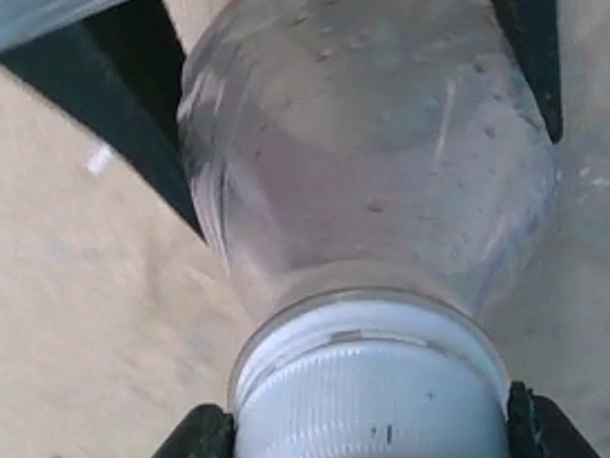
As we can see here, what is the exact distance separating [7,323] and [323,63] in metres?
0.195

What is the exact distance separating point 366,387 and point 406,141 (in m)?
0.054

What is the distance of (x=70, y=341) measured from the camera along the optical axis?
302 mm

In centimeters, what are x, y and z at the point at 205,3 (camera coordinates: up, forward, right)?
(7.9, 30.1, -3.4)

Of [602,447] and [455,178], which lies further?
[602,447]

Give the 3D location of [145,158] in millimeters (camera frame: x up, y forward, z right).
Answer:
(13, 155, -28)

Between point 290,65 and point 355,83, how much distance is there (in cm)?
1.2

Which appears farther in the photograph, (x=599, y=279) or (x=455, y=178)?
(x=599, y=279)

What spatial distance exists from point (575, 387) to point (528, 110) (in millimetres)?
249

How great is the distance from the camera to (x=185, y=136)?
0.154m

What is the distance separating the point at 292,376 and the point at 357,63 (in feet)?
0.208

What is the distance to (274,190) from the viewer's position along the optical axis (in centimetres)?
13.3

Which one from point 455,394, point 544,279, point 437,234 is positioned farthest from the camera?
point 544,279

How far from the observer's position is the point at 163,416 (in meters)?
0.315

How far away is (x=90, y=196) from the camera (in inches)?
11.76

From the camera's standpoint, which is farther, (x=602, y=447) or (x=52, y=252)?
(x=602, y=447)

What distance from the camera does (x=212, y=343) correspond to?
0.318 metres

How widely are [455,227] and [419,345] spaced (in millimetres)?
41

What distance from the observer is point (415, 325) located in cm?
9.2

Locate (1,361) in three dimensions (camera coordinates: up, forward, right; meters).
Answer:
(-0.043, 0.296, -0.099)

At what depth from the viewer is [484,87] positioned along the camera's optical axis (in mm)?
140

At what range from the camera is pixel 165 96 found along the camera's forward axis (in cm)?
15.5

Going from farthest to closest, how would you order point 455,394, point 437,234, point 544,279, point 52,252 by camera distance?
point 544,279 → point 52,252 → point 437,234 → point 455,394
